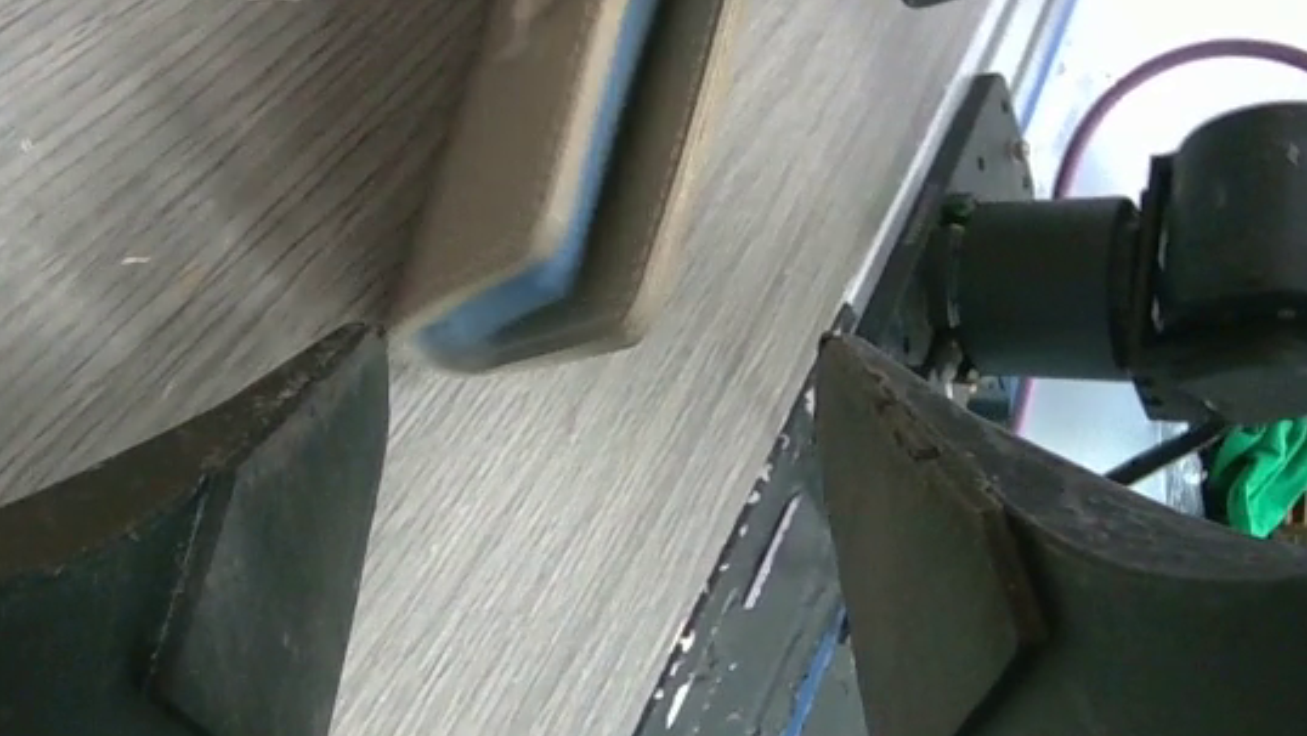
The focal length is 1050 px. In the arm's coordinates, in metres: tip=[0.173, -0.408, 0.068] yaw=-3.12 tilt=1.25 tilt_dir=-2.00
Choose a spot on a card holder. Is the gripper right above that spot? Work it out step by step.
Card holder: at (569, 173)
Going straight down, the gripper lands at: (546, 357)
Gap right in the image ≈ -0.014 m, after correcting for the viewing angle (in raw pixels, the point is right of the landing spot)
Gap up in the image ≈ 0.023 m
Image right, in the arm's axes = (cos(yaw), sin(yaw)) = (cos(-3.12), sin(-3.12)) = (-1.000, -0.022)
Image up, in the arm's axes = (-sin(yaw), cos(yaw)) = (0.022, -1.000)
Move = gap right × image right + gap up × image up = -0.014 × (-1.000, -0.022) + 0.023 × (0.022, -1.000) = (0.015, -0.023) m
Target = tip + move = (0.173, -0.408) + (0.015, -0.023) = (0.188, -0.431) m
Distance to move = √(0.015² + (-0.023)²) = 0.027 m
Lined up (within 0.02 m)? 0.027 ≥ 0.02, so no
